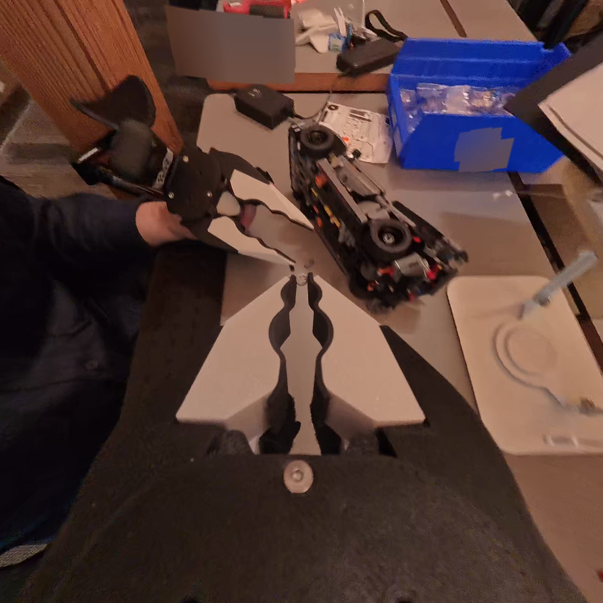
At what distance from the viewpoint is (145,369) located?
30.3cm

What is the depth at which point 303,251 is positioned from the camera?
0.396 meters

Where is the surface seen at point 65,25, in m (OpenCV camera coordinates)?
(-0.355, -0.415, 0.381)

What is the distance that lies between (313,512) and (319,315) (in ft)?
0.216

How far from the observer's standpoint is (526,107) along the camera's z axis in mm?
299

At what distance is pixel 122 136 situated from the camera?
186mm

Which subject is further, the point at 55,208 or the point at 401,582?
the point at 55,208

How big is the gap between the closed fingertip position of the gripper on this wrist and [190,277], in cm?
25.5

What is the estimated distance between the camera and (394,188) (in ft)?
1.472

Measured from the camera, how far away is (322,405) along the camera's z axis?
7.3cm

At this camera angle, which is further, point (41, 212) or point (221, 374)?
point (41, 212)

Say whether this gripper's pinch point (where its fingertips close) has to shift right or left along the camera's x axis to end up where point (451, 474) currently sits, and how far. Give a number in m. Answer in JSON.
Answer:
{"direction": "right", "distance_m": 0.031}

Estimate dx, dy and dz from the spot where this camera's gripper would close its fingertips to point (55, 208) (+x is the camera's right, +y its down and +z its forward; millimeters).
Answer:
(-357, -120, 214)

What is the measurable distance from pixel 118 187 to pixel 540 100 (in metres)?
0.594

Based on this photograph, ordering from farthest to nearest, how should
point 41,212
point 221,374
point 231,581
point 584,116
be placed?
point 41,212 → point 584,116 → point 221,374 → point 231,581

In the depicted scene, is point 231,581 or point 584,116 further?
point 584,116

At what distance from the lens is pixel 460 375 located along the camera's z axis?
1.068ft

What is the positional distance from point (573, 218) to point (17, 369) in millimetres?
806

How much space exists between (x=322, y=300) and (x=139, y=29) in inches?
127.98

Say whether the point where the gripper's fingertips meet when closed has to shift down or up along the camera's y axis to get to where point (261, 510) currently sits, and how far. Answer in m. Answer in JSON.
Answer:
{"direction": "down", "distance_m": 0.052}

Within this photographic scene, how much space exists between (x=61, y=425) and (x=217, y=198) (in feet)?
1.041

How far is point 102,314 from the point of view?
0.427m

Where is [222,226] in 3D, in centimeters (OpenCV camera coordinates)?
(-8.8, -8.2, 27.9)

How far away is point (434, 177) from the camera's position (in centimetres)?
46.1

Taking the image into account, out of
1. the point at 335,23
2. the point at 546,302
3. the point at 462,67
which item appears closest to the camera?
the point at 546,302

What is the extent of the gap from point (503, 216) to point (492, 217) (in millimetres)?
19

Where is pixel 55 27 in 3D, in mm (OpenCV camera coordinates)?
(-372, -414, 382)
